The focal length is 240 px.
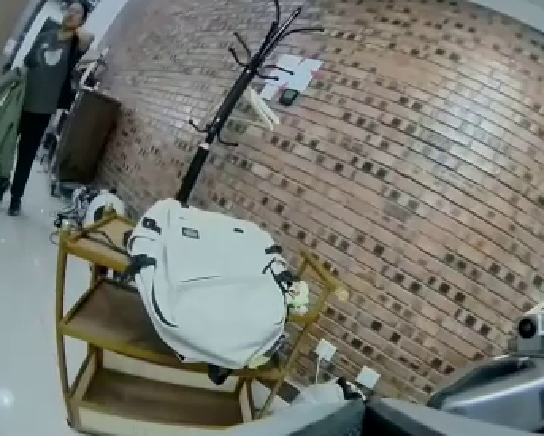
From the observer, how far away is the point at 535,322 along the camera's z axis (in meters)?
0.096

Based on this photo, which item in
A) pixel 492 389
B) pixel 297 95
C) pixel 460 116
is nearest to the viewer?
pixel 492 389

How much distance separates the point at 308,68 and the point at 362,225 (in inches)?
37.83

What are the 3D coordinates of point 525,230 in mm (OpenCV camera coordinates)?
(980, -25, 617)

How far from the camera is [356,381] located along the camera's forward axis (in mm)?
888

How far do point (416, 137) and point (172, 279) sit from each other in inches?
41.49

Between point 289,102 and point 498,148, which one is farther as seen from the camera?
point 289,102

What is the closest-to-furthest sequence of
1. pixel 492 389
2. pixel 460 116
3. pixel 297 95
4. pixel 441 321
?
pixel 492 389 → pixel 441 321 → pixel 460 116 → pixel 297 95

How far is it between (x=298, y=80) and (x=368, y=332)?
4.533ft

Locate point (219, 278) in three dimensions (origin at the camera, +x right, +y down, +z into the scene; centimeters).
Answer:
(-11.9, 12.7, 54.2)

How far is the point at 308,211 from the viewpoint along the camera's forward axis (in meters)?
1.165

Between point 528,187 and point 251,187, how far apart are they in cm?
133.8

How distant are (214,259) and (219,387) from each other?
74.4 cm

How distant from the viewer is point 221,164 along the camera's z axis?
154.3 cm

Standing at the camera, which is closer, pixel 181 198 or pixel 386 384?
pixel 386 384

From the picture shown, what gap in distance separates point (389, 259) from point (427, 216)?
0.247 meters

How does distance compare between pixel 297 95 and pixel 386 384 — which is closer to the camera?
pixel 386 384

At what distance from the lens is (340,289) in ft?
1.923

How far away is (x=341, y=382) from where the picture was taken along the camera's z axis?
2.435 feet

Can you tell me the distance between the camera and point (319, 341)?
1022 mm

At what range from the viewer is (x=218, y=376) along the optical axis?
1.502 feet

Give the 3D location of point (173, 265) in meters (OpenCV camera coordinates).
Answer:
(-0.210, 0.091, 0.522)

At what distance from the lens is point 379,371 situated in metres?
0.837
